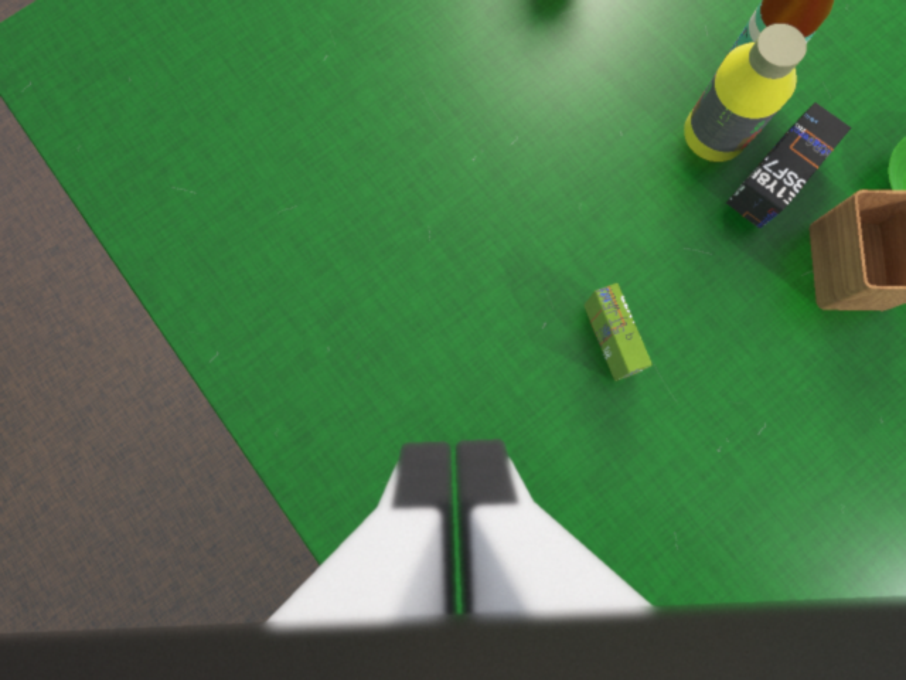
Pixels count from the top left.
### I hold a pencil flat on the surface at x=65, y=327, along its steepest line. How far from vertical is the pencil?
90°.

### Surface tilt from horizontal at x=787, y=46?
0°.

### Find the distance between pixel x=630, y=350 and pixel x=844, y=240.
17.0 centimetres.

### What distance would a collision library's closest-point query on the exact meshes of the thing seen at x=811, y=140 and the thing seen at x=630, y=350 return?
12.2 centimetres.

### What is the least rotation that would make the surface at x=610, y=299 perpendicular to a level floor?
90°.

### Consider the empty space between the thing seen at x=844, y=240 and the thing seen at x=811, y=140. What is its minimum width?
2.7 centimetres.

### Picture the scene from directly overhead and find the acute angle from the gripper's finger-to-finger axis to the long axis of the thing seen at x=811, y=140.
46°.

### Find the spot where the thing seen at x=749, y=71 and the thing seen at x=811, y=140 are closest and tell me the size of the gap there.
1.6 centimetres.

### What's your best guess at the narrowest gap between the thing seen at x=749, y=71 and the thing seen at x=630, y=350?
13.9 centimetres.

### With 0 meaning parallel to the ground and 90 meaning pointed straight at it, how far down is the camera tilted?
78°.

